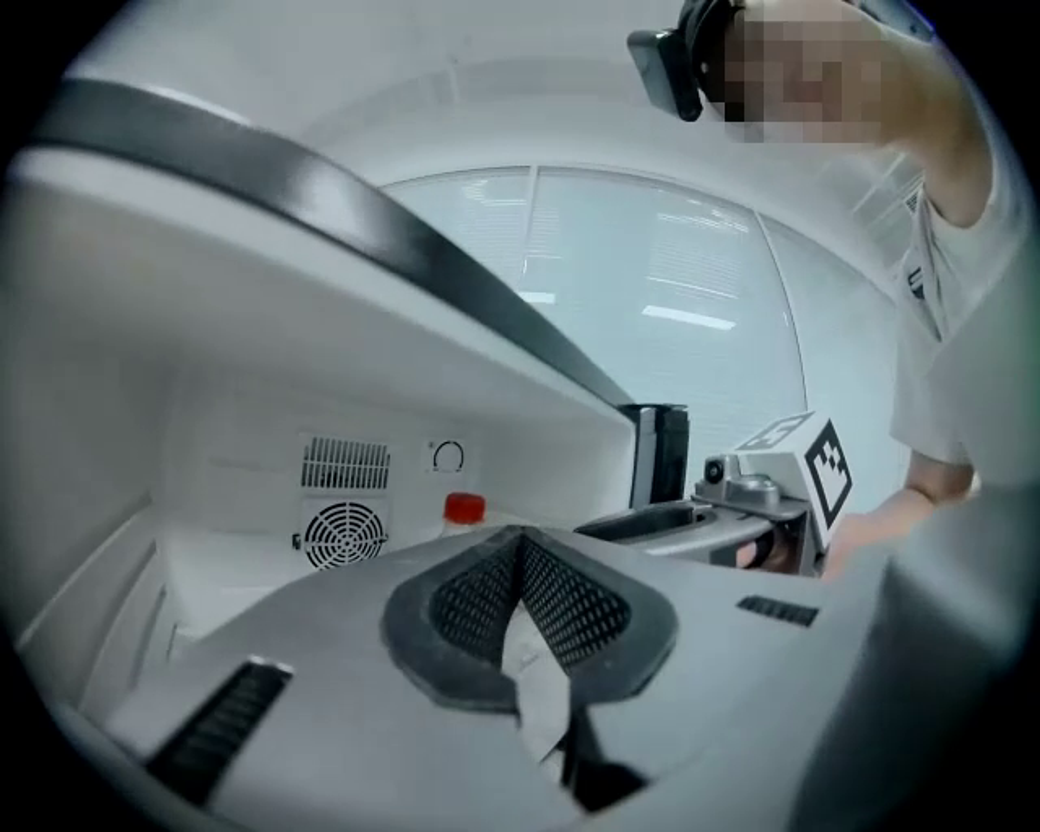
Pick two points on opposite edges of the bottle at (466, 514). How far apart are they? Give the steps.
Physical size ≈ 2.9 cm
Opposite edges: (444, 514), (485, 514)
Apparent size = 485 − 444 = 41 px
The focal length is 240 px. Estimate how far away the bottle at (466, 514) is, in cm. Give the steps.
Distance = focal length × physical size ÷ apparent size = 240 × 2.9 ÷ 41 = 17.0 cm
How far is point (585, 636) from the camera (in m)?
0.062
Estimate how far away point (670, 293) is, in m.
0.683
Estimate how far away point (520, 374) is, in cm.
9.8
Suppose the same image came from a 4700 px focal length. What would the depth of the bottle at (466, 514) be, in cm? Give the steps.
Distance = focal length × physical size ÷ apparent size = 4700 × 2.9 ÷ 41 = 332.4 cm
